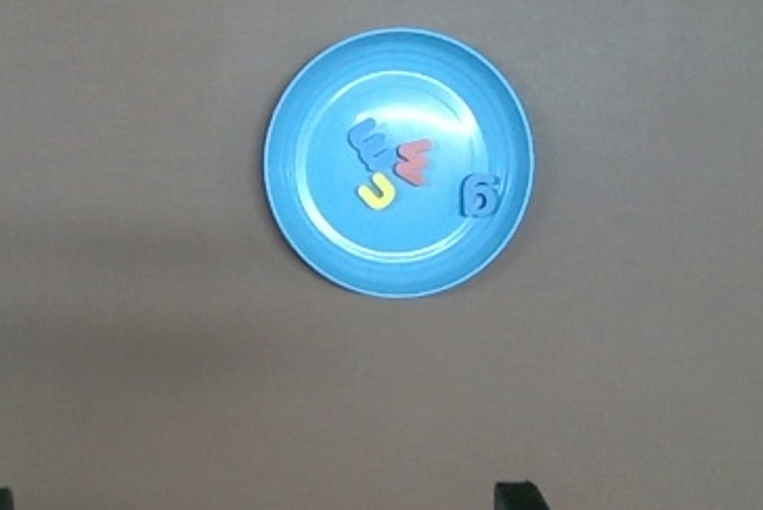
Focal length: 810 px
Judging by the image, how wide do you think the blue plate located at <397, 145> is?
19.6 cm
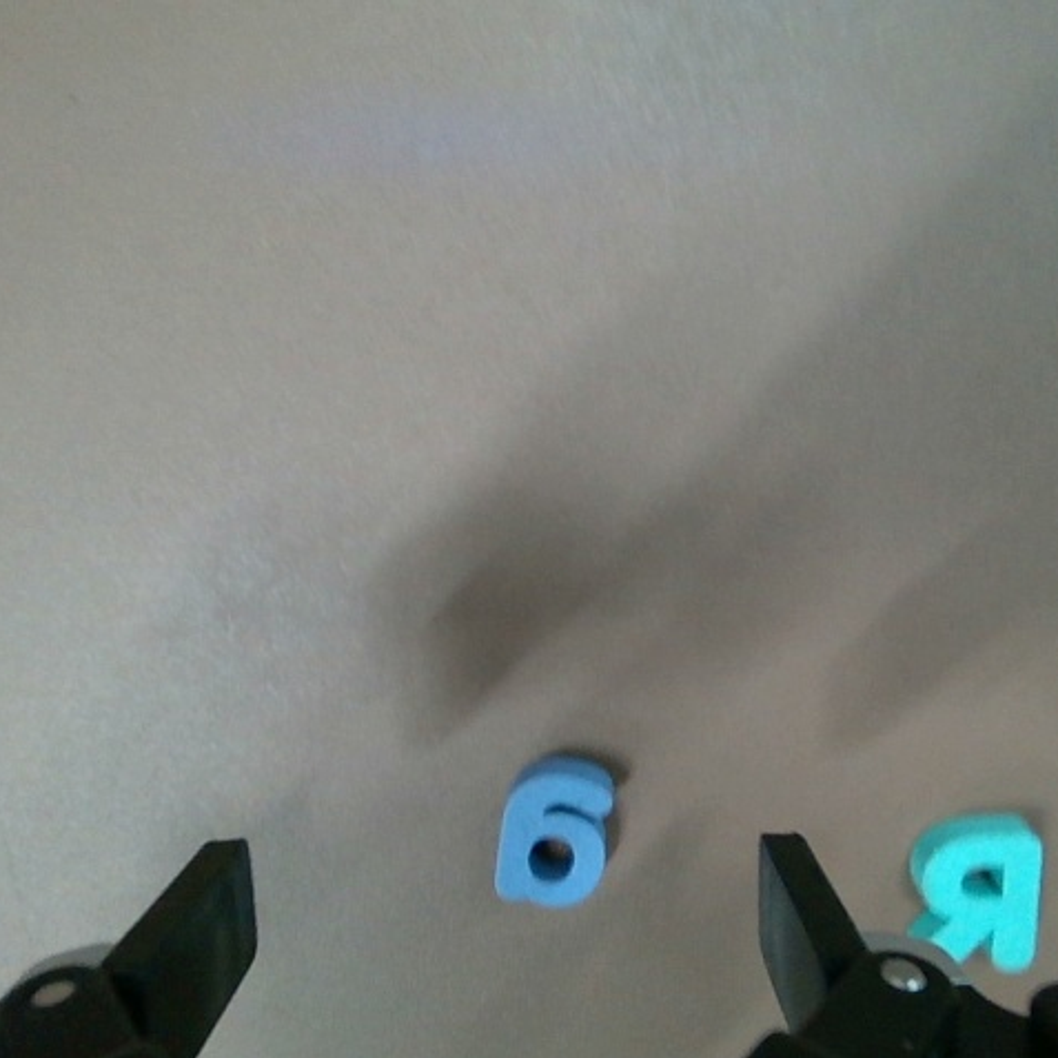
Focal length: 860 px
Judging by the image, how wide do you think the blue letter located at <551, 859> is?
2.2 cm
